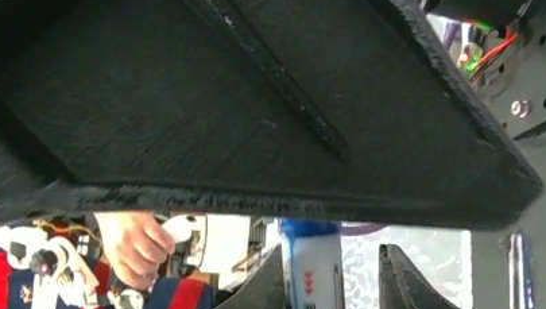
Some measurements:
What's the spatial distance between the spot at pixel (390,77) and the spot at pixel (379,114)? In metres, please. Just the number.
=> 0.006
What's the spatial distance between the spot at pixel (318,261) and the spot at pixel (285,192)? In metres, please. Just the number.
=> 0.016
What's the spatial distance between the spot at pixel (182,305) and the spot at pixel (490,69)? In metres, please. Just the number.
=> 0.838
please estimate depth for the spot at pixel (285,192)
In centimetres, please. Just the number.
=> 9.3
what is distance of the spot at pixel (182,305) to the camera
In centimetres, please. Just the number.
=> 107.9
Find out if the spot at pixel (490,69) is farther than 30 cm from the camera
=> yes
